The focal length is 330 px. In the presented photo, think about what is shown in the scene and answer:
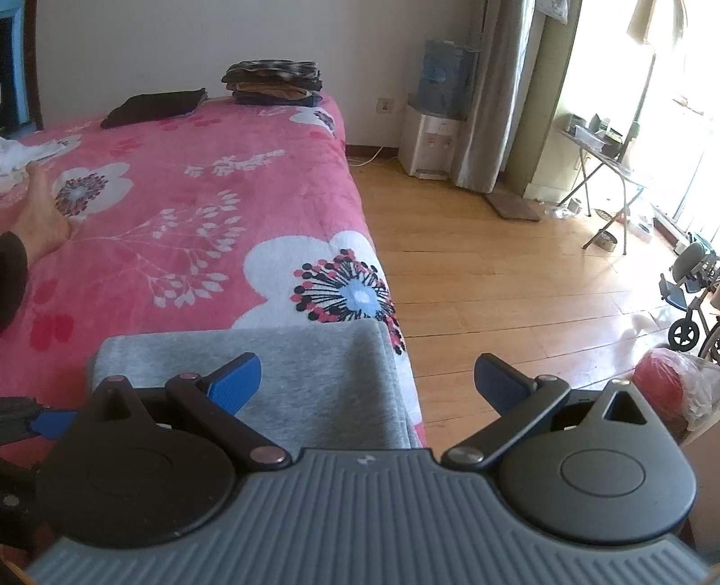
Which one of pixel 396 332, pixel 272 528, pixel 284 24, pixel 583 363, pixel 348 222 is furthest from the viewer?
pixel 284 24

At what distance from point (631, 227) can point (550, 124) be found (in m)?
0.978

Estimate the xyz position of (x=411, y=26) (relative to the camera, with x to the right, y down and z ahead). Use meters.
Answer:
(0.232, -1.318, 1.359)

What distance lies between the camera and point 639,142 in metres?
1.094

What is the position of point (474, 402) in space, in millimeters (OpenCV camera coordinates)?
(273, 305, 783)

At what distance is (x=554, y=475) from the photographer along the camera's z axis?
0.046 meters

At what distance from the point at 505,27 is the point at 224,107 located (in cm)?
123.8

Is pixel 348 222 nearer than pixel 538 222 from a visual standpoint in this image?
Yes

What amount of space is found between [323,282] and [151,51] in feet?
5.999

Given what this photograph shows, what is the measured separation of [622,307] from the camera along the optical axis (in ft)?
3.798

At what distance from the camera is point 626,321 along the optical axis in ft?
3.586

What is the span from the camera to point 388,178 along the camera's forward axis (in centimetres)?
165.4

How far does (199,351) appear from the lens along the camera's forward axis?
0.208 metres

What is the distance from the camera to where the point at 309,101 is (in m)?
0.782

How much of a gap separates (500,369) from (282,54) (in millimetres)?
1804

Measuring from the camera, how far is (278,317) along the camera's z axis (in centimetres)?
28.5

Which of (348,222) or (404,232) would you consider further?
(404,232)

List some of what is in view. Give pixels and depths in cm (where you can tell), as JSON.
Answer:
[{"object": "grey garment", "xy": [288, 368], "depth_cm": 20.8}, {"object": "water dispenser", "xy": [433, 116]}, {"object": "bedspread", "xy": [188, 211], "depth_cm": 38.6}, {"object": "wooden floor", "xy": [496, 278], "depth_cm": 116.7}]
